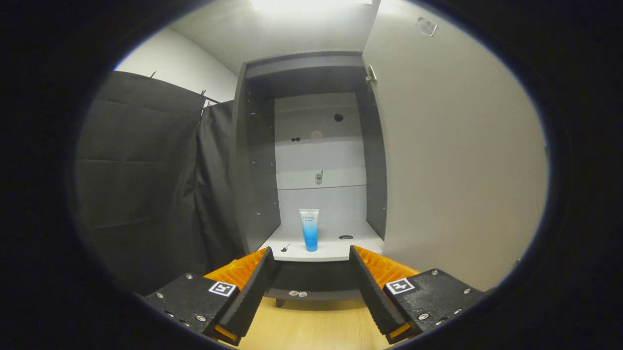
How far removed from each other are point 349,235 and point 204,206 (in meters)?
0.894

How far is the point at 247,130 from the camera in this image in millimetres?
407

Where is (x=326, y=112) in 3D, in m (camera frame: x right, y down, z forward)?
(0.057, -0.283, 0.592)

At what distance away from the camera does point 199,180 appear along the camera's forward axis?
0.857 m

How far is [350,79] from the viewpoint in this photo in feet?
1.434

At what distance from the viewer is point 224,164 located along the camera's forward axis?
0.904 m

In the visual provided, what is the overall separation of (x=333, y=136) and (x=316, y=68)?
0.301 metres

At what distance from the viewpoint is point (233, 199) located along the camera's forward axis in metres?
0.337

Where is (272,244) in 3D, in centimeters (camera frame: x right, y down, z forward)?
(-11.2, 22.8, 40.9)

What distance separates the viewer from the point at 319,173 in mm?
601

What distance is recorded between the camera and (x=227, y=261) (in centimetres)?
81.7

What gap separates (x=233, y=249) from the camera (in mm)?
843

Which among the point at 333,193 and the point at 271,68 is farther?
the point at 333,193

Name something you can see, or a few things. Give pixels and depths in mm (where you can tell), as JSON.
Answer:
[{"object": "white-to-blue tube", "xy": [309, 229], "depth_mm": 370}, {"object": "cabinet", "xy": [255, 159], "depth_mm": 452}, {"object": "pale wood floor", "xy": [315, 325]}]

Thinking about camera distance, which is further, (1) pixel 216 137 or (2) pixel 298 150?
(1) pixel 216 137

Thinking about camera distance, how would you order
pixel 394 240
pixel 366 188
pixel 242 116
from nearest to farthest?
pixel 394 240
pixel 242 116
pixel 366 188

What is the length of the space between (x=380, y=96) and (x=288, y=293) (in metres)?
0.657

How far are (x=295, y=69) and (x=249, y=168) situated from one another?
354 millimetres
